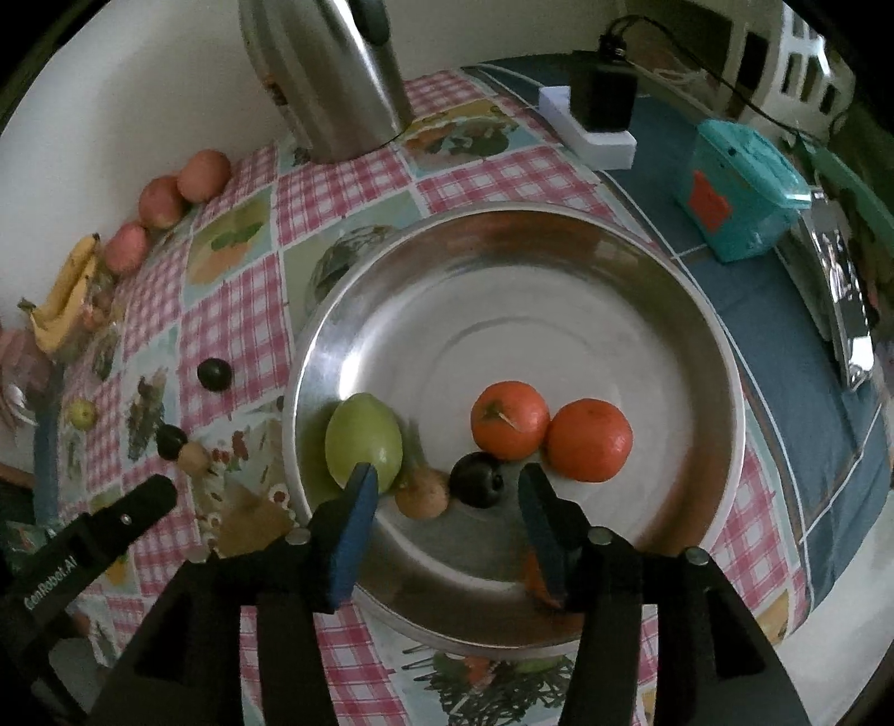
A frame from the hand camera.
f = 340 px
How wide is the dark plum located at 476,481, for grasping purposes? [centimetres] 2.5 centimetres
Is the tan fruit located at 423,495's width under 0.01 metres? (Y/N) N
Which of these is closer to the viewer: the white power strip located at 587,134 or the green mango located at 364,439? the green mango
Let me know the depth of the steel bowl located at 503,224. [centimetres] 18.1 centimetres
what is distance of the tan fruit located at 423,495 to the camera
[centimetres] 14.9 centimetres
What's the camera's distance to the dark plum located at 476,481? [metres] 0.147 metres
